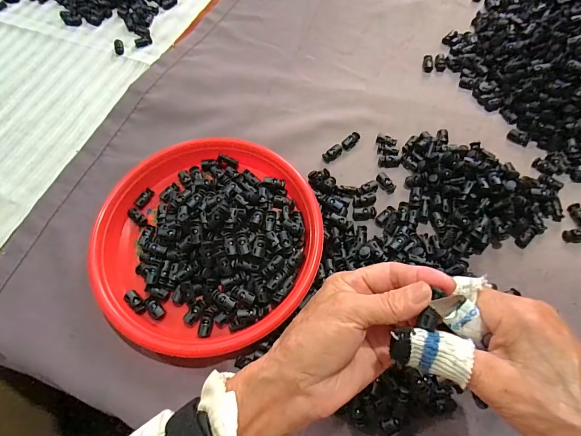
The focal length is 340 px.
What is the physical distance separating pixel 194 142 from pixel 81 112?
0.206m

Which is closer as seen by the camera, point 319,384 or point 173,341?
point 319,384

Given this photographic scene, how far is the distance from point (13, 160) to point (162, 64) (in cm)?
25.0

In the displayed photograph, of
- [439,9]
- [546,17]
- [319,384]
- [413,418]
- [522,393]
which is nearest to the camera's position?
[522,393]

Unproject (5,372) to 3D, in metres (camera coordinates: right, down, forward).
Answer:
(-0.467, 0.253, 0.558)

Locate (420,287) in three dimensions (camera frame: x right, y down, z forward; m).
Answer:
(0.080, 0.043, 0.212)

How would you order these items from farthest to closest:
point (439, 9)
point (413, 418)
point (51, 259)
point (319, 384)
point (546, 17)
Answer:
point (439, 9) → point (546, 17) → point (51, 259) → point (413, 418) → point (319, 384)

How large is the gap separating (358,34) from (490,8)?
22.7 cm

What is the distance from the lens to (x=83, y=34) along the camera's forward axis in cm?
57.1

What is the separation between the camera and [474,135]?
46.9cm

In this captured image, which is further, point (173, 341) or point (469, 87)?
point (469, 87)

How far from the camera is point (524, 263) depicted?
1.308 ft

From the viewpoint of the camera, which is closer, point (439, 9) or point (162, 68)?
point (162, 68)

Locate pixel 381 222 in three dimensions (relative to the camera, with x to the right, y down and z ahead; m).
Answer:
(0.109, 0.005, 0.414)

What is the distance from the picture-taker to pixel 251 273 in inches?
14.65

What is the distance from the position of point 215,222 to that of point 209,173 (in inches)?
3.53

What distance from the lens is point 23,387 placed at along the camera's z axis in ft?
1.854

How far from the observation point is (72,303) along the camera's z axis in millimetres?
388

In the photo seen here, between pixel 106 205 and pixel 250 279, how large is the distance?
195 mm

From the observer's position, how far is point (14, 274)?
1.293 feet

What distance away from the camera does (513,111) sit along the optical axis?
1.566 feet

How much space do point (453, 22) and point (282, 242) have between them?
0.492 meters

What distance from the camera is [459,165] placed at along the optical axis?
42.4cm
